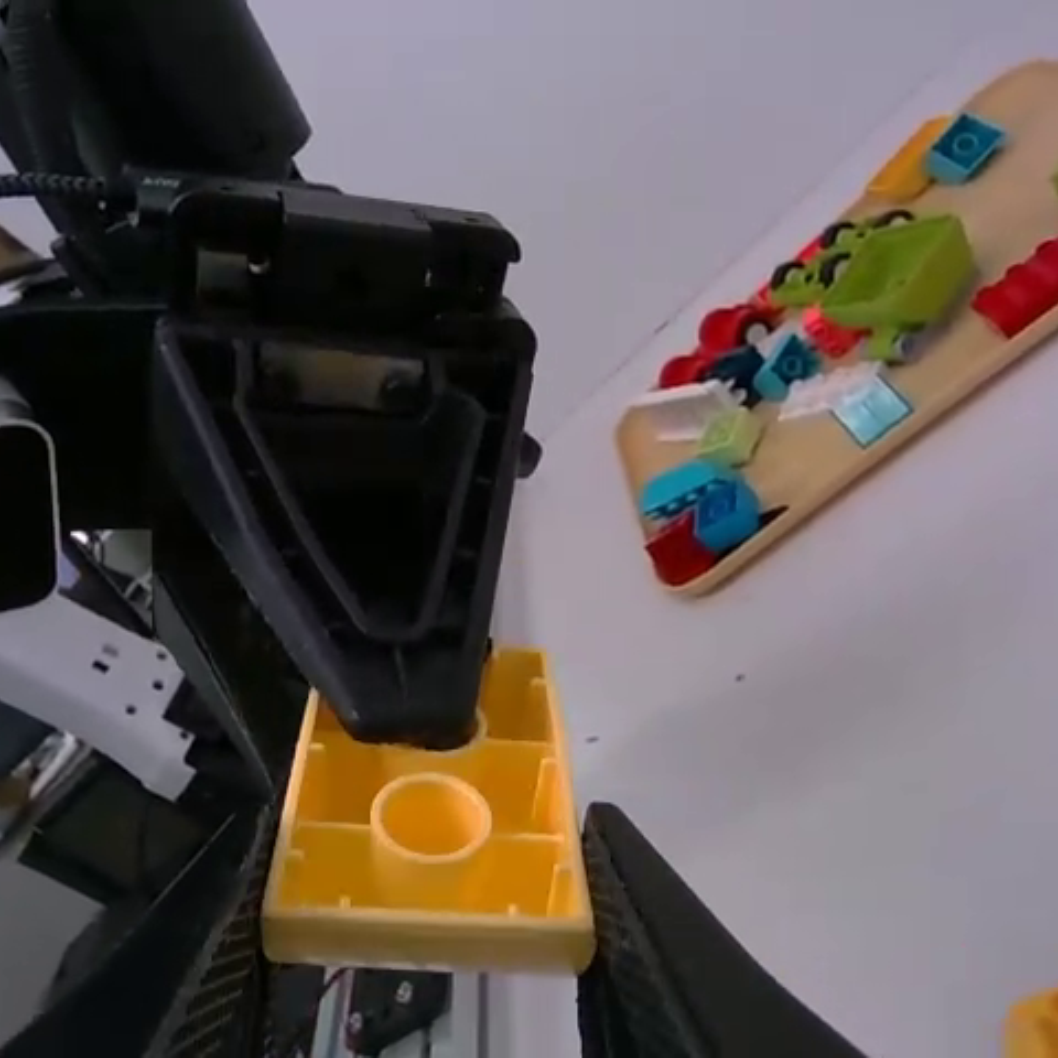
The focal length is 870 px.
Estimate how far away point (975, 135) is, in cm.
55.6
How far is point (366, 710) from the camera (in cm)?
10.1
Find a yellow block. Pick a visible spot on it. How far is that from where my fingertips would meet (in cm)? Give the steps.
Where the fingertips would meet: pixel (432, 855), depth ≈ 9.5 cm
Yellow block: pixel (435, 860), depth ≈ 8.6 cm
Ahead = object depth − fingertip depth = 8.6 − 9.5 = -0.9 cm
Right of the fingertips ≈ 0.0 cm
Down from the fingertips ≈ -0.3 cm
Straight-line distance = √(ahead² + right² + down²) = √((-0.9)² + 0.0² + (-0.3)²) = 0.9 cm
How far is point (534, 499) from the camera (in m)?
0.816
